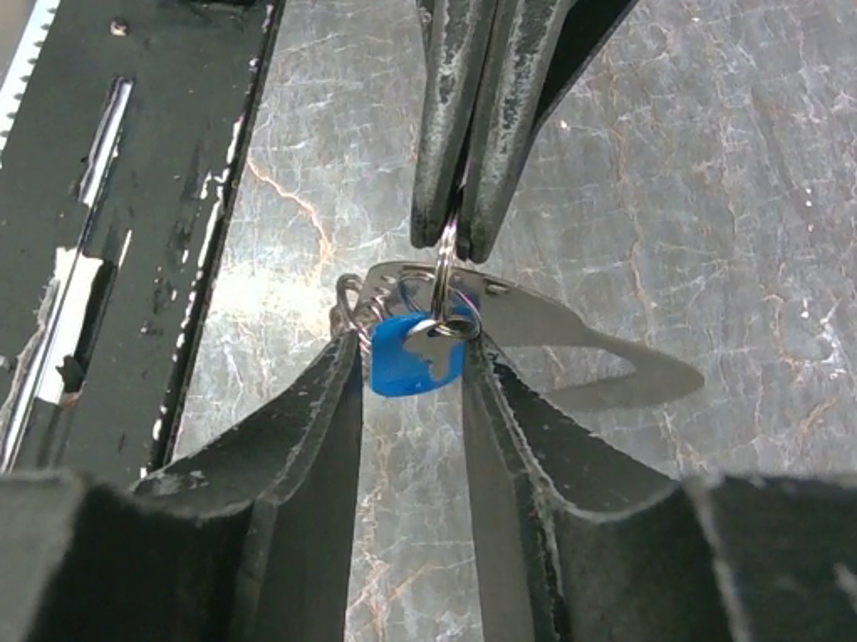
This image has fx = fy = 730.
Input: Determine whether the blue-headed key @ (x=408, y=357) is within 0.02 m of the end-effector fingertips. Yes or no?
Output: yes
